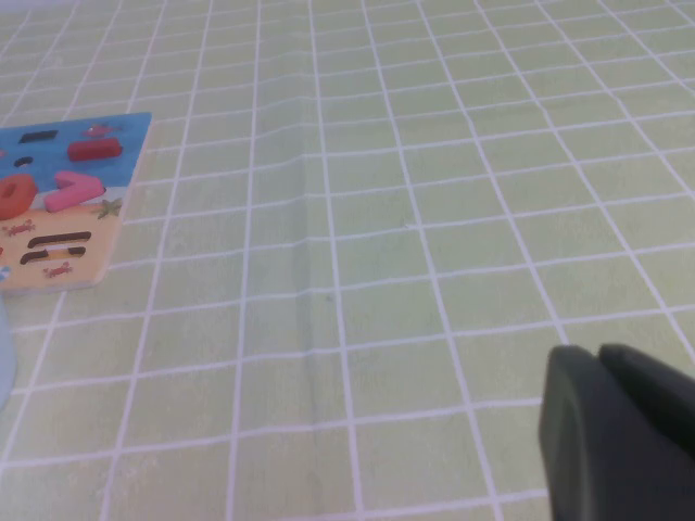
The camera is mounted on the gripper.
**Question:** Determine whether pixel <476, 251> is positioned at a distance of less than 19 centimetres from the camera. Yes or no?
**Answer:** No.

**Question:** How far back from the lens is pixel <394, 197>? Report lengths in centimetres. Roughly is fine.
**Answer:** 36 centimetres.

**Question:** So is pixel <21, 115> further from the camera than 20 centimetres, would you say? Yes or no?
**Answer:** Yes.

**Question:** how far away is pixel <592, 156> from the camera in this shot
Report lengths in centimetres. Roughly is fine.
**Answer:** 37 centimetres.

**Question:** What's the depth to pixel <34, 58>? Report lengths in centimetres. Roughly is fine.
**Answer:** 57 centimetres.

